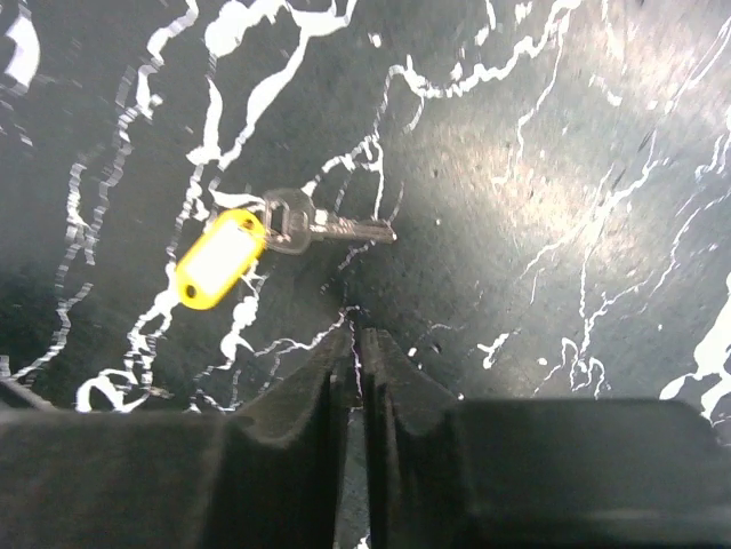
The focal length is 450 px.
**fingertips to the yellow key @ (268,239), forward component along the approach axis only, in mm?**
45 mm

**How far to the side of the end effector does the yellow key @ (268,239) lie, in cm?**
Left by 3.0 cm

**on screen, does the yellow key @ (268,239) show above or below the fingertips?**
Above

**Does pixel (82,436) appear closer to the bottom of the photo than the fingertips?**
Yes

